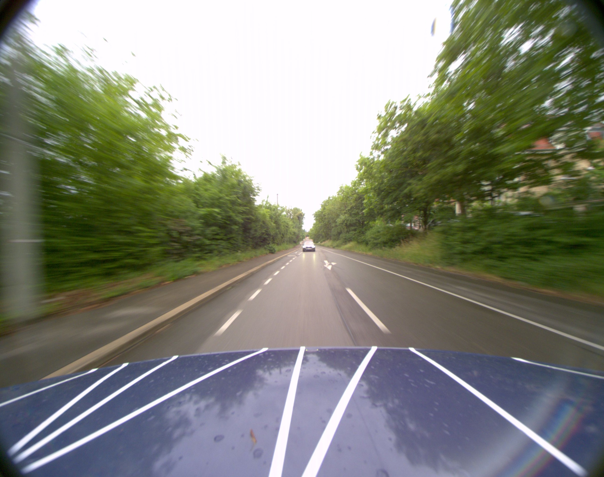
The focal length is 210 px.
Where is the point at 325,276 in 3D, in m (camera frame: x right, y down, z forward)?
(0.99, 1.58, 9.45)

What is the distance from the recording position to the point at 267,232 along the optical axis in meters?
22.5

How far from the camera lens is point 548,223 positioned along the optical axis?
25.4 feet

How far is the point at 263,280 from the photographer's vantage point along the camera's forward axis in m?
8.84

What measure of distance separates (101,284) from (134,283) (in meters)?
0.85

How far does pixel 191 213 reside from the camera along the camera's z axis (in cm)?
1051

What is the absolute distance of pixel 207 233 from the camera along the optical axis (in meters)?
10.5

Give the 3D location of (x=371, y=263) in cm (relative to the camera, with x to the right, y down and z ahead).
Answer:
(489, 159, 1516)

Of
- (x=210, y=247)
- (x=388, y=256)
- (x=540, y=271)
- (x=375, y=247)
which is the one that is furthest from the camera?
(x=375, y=247)

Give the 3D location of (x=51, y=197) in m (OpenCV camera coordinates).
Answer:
(-5.46, -0.94, 4.60)

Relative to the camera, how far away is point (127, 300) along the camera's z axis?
543cm

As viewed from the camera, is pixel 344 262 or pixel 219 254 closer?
pixel 219 254

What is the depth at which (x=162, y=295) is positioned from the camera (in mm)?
6020

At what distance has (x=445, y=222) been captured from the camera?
10863mm

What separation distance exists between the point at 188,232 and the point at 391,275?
9.19 metres

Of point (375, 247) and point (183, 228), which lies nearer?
point (183, 228)

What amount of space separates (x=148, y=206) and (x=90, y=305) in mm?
4387

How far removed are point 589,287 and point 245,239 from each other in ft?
53.6

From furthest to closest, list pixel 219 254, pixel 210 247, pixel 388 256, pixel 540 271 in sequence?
pixel 388 256, pixel 219 254, pixel 210 247, pixel 540 271

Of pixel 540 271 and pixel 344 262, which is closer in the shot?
pixel 540 271

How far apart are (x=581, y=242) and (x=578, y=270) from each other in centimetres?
154

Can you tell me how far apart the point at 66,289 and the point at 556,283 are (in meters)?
12.5

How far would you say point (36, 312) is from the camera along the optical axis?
3.82m
